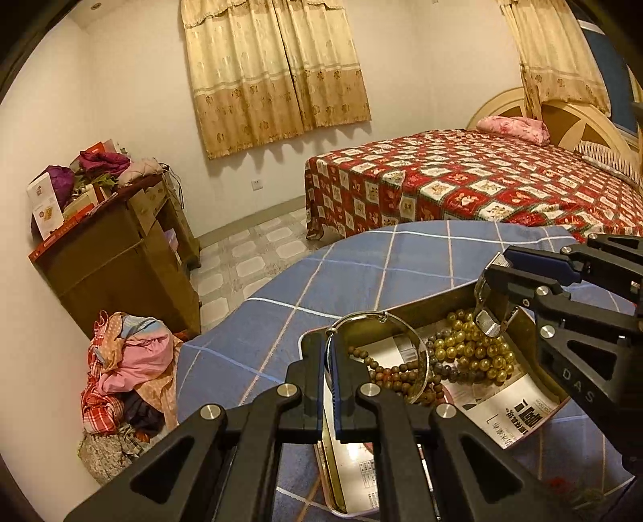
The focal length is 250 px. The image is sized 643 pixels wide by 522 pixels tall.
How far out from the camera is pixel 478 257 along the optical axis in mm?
306

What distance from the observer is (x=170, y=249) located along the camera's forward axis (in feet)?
3.623

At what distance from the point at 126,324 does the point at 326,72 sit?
7.547 feet

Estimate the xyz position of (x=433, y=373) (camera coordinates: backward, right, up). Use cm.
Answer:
(-19.2, 9.7, -8.5)

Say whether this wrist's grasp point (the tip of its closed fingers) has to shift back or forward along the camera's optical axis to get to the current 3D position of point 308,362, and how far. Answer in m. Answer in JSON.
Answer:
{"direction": "back", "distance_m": 0.032}

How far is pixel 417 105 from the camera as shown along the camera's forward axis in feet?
6.983

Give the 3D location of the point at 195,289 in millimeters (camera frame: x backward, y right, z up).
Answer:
(-1526, -876, -84)

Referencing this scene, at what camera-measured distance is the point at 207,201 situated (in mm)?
1881

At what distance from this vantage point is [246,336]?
0.878 feet

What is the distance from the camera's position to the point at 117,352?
672 mm

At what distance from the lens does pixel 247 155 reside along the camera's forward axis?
183.5cm

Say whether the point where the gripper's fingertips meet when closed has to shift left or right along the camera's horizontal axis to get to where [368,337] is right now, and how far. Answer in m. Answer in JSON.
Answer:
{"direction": "right", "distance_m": 0.043}

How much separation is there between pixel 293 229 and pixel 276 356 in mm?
1780

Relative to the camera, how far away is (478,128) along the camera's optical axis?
147.1cm

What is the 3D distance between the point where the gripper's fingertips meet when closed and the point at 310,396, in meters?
0.053

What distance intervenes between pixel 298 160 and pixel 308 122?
14.47 inches

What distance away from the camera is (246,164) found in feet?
6.132

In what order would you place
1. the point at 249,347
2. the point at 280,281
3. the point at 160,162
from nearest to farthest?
1. the point at 249,347
2. the point at 280,281
3. the point at 160,162

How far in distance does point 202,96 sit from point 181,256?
1273 millimetres

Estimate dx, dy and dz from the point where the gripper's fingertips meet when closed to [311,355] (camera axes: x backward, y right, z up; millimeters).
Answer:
(27, -5, 1)

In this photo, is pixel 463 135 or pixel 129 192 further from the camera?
pixel 463 135

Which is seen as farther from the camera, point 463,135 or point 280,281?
point 463,135

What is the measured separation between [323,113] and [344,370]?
2.230 metres

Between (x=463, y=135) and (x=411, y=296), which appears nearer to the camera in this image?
(x=411, y=296)

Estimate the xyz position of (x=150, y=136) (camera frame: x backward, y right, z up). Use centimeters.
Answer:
(-135.7, -138.0, 111.5)

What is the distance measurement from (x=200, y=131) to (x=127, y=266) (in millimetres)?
1377

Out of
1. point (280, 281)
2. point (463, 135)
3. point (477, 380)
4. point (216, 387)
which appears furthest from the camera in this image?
point (463, 135)
